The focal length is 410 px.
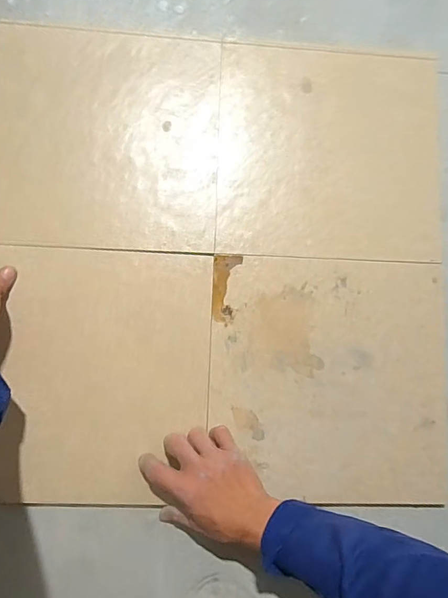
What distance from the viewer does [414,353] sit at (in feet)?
1.679

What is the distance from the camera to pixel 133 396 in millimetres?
497

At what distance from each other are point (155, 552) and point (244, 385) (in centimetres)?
22.3

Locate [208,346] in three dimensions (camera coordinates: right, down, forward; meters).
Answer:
(-0.019, 0.059, 0.502)

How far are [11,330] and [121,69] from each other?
14.15 inches

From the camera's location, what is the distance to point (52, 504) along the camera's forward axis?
0.469 m

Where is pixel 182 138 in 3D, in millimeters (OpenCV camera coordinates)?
(-55, -209, 531)

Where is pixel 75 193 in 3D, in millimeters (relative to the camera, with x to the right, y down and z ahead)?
(-188, -133, 516)

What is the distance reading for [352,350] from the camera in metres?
0.509

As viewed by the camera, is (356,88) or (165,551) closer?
(165,551)

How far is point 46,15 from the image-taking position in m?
0.539

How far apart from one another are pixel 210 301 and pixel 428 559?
328 millimetres

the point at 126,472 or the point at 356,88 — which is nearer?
the point at 126,472

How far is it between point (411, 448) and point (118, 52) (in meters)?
0.630

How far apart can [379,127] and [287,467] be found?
0.449 metres

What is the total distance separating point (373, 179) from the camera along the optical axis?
0.533 meters

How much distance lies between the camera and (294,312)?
0.512 m

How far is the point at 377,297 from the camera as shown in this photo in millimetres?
519

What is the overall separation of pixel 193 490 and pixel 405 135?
19.98 inches

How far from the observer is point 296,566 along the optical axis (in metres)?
0.371

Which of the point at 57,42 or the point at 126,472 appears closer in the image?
the point at 126,472
